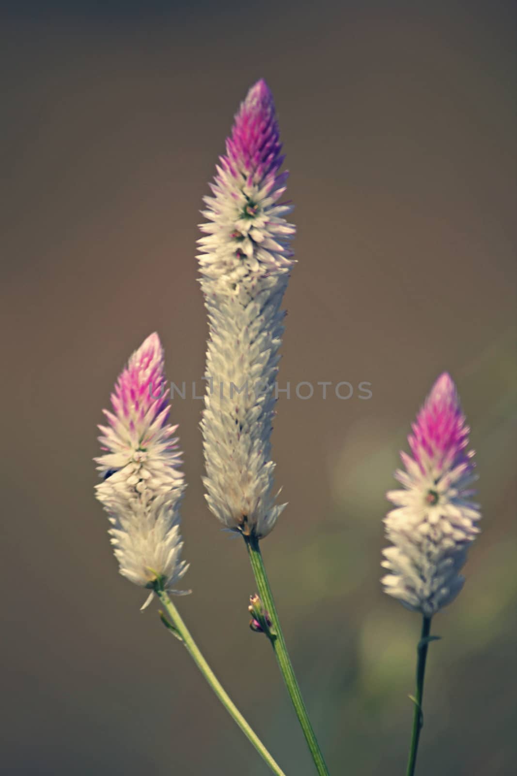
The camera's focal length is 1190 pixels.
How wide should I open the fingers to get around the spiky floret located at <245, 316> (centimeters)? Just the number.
1.5

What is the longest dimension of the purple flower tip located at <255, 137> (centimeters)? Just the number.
2.1

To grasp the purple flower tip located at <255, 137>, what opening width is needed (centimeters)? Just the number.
1.0

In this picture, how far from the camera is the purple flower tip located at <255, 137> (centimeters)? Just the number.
24.0

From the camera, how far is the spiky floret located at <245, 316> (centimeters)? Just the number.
24.4

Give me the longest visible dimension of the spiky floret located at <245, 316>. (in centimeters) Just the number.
9.3

